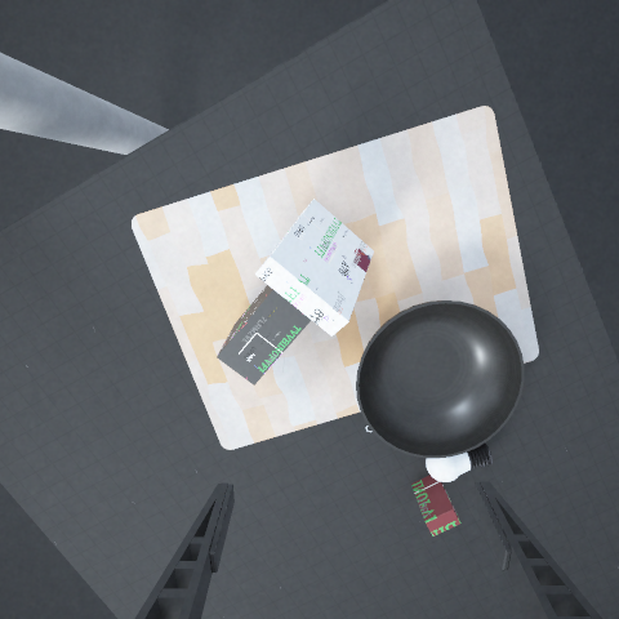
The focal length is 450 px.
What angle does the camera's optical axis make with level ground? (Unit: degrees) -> approx. 75°
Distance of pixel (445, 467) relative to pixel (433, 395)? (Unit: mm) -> approx. 80 millimeters
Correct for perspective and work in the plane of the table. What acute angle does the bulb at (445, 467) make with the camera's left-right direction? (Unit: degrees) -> approx. 13°
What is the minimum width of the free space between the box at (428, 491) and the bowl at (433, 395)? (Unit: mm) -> approx. 53 millimeters
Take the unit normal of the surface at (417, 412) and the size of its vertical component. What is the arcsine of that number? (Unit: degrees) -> approx. 59°
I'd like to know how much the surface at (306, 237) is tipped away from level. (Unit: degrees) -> approx. 64°
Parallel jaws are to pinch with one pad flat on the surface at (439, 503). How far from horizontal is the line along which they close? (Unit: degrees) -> approx. 0°
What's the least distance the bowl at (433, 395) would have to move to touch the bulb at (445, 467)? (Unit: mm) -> approx. 16 millimeters
